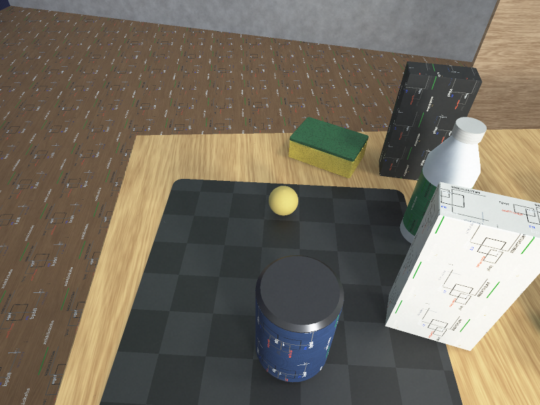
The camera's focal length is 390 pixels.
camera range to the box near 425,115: 20.2 inches
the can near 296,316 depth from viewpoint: 12.0 inches
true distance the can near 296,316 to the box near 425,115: 13.6 inches
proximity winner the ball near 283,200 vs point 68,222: the ball near 283,200
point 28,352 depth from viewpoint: 51.8 inches
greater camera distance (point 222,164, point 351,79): point 351,79
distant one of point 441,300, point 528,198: point 528,198
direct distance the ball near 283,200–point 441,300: 8.7 inches
